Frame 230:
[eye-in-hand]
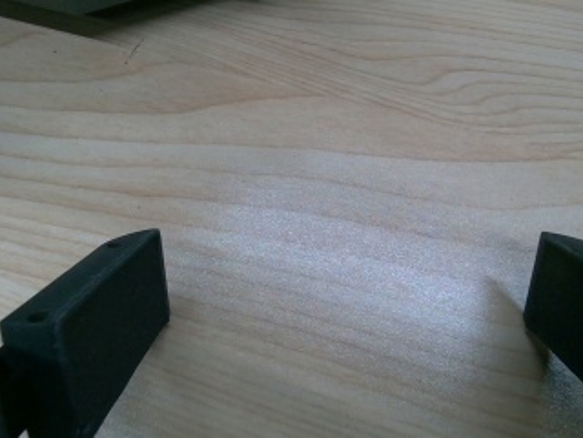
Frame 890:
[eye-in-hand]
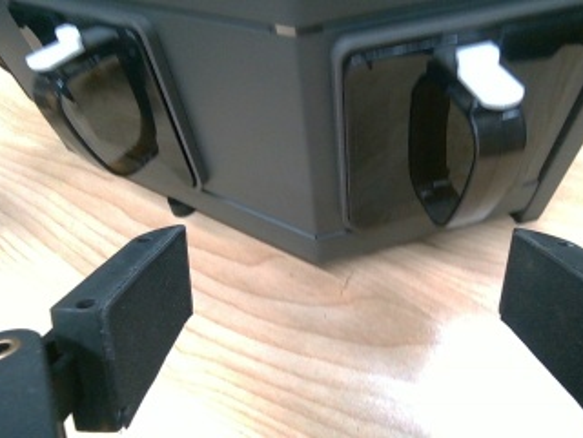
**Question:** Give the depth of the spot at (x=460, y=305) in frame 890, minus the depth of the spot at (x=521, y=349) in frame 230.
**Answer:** 3.9in

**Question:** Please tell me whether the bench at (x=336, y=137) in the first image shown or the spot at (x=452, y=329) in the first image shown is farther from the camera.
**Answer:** the bench at (x=336, y=137) in the first image shown

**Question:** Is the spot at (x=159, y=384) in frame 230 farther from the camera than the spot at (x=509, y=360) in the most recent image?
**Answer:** nope

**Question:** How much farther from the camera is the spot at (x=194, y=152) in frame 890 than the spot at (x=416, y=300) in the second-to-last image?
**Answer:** 3.7in

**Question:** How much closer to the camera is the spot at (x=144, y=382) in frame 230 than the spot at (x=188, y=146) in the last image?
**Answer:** 3.8in

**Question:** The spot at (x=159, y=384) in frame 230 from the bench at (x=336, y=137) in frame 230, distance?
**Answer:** 2.5in

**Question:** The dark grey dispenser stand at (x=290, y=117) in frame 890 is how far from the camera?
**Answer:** 4.9in

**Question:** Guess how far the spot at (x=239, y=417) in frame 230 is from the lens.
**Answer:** 2.6in

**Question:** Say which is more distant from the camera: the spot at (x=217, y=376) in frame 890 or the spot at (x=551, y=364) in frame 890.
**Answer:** the spot at (x=217, y=376) in frame 890

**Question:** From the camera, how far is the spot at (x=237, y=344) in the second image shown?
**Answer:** 6.9in

